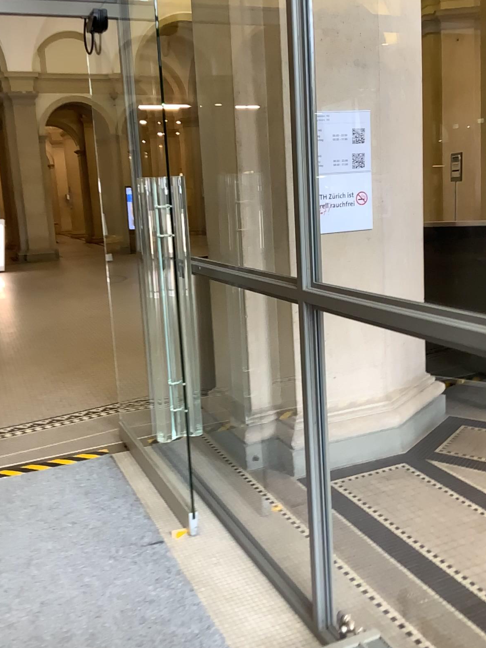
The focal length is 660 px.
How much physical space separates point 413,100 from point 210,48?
1143 millimetres

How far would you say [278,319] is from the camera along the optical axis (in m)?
3.48

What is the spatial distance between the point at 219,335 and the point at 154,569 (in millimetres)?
1496

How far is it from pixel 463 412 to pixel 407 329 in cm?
286

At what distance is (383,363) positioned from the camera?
143 inches

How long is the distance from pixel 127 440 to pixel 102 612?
5.63 ft

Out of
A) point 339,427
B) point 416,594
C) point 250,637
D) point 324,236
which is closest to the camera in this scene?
point 250,637

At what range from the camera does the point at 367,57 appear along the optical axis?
11.0 ft

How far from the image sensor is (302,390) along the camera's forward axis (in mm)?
1904

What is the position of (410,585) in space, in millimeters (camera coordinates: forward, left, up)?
(2446, -613, -953)

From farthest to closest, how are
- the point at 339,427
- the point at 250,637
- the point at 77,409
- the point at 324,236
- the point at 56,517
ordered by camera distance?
the point at 77,409, the point at 339,427, the point at 324,236, the point at 56,517, the point at 250,637

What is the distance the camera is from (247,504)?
10.2 feet

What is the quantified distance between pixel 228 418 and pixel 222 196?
1.25 m

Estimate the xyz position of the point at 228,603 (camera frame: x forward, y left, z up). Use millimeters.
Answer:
(2370, 51, -990)

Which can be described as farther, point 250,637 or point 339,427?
point 339,427

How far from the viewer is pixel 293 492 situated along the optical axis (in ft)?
10.4

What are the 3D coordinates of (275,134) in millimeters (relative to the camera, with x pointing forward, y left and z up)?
(3235, -160, 943)

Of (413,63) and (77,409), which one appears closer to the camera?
(413,63)

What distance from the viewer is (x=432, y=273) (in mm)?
4273

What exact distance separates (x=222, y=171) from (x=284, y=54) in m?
1.68

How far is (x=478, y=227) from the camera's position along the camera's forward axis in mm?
4087

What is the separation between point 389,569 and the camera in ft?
8.35
